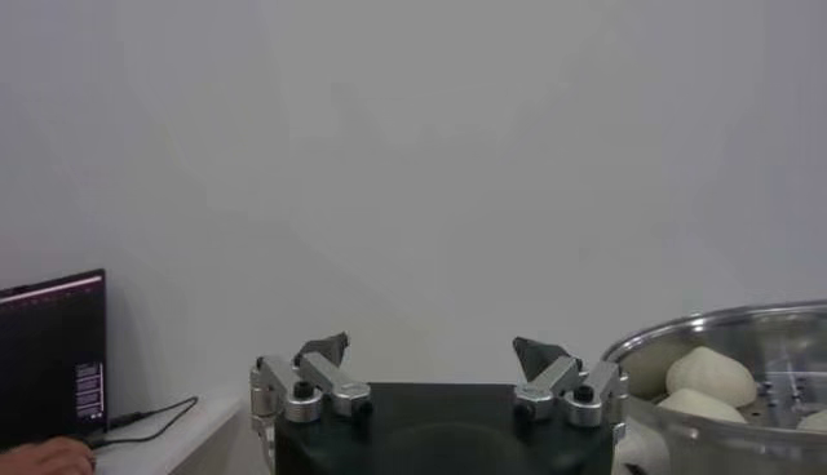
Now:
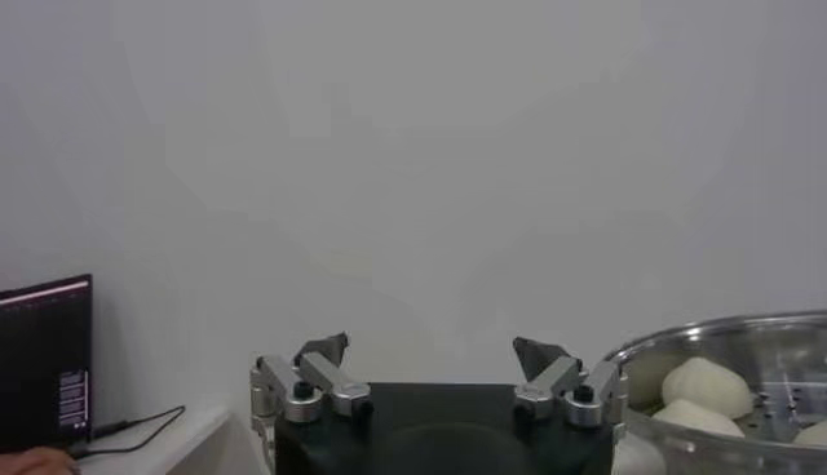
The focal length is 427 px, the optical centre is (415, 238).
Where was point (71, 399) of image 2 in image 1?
[88, 390]
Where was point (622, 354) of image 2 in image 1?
[627, 344]
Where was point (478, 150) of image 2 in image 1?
[484, 143]
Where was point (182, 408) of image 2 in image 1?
[195, 399]
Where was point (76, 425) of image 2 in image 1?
[93, 416]
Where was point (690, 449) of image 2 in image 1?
[694, 436]
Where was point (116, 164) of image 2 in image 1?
[127, 160]
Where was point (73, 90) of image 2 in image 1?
[83, 88]
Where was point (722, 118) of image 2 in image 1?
[729, 109]
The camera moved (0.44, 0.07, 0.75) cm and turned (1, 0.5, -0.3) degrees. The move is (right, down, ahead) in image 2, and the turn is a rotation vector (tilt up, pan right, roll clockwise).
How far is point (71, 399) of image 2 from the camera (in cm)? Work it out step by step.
Match in image 1: (88, 390)
Lens distortion: small
With the camera's turn undone = (88, 390) rotated by (-1, -0.5, 0.3) degrees = (79, 398)
Shift in x = 79 − 71 = 8 px, too small to triangulate
Estimated depth ≈ 61.9 cm
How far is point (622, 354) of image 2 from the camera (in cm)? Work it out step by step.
Match in image 1: (627, 344)
Lens distortion: small
With the camera's turn undone = (627, 344) rotated by (-1, -0.5, 0.3) degrees = (623, 353)
Shift in x = 623 − 622 = 1 px, too small to triangulate
Estimated depth ≈ 45.8 cm
